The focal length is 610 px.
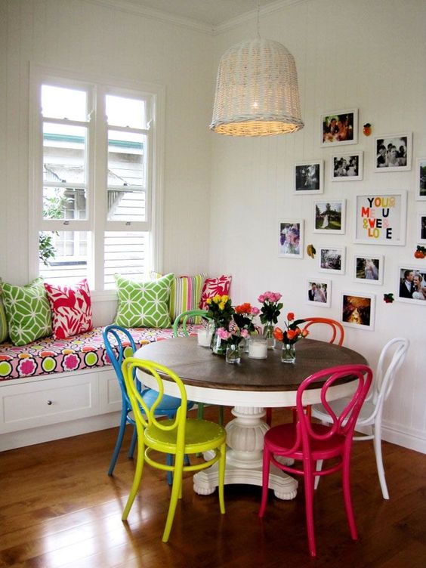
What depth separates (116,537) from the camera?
109 inches

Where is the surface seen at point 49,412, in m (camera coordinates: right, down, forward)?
(-1.04, 0.81, 3.87)

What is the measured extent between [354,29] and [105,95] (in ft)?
6.14

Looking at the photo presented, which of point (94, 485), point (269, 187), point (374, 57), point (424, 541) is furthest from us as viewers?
point (269, 187)

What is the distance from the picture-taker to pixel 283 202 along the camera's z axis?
15.3 ft

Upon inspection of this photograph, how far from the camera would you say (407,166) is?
3789mm

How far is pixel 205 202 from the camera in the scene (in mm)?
5340

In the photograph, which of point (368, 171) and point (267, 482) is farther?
point (368, 171)

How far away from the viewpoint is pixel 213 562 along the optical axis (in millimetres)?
2574

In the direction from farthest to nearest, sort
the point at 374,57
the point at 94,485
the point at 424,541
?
the point at 374,57 → the point at 94,485 → the point at 424,541

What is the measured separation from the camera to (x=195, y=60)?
5121 mm

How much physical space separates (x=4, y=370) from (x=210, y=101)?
2887 mm

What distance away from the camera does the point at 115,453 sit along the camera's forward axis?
11.1 ft

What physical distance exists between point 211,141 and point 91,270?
1.58m

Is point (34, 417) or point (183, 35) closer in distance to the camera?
point (34, 417)

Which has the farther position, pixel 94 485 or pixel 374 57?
pixel 374 57

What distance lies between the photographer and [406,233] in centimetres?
381

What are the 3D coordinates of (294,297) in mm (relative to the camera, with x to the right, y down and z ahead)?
(615, 106, 4617)

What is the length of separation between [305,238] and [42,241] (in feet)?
6.33

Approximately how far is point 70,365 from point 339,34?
9.45 feet

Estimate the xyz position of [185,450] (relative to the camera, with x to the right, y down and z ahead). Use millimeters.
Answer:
(-124, 748, 2740)

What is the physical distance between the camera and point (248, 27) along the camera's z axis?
16.0 ft

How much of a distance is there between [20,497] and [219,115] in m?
2.20
